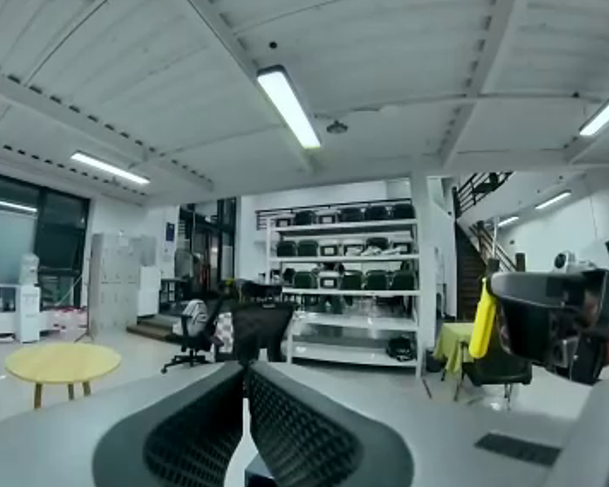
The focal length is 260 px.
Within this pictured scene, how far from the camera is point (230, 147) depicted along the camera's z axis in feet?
10.625

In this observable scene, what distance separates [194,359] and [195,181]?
9.393ft

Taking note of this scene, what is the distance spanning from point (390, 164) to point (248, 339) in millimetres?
3155

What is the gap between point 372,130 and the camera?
3019 mm

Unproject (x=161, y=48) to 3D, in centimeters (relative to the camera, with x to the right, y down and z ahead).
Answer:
(-103.1, -153.9, 148.9)

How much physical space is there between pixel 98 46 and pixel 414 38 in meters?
2.461

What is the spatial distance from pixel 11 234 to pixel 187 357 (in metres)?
3.492

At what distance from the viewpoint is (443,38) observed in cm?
162.5

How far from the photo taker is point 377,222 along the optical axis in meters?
3.382

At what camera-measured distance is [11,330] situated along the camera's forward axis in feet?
7.044

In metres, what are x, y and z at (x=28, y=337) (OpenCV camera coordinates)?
(-3.849, 1.458, 2.267)

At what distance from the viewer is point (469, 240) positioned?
706.0 centimetres

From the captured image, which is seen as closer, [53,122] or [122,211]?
[53,122]

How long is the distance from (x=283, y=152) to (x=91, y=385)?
3676mm

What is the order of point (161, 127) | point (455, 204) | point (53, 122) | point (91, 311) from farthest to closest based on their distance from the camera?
1. point (455, 204)
2. point (91, 311)
3. point (161, 127)
4. point (53, 122)

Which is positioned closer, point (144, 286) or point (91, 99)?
point (91, 99)

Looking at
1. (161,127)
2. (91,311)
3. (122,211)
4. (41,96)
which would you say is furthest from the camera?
(122,211)

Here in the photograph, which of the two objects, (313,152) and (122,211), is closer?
(313,152)

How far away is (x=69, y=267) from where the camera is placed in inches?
134.94

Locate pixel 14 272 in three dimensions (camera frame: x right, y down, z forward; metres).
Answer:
(-4.466, 0.529, 2.457)

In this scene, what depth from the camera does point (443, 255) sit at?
559.6cm

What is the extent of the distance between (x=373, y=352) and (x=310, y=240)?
1784mm

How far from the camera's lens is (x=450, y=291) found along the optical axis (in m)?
5.209
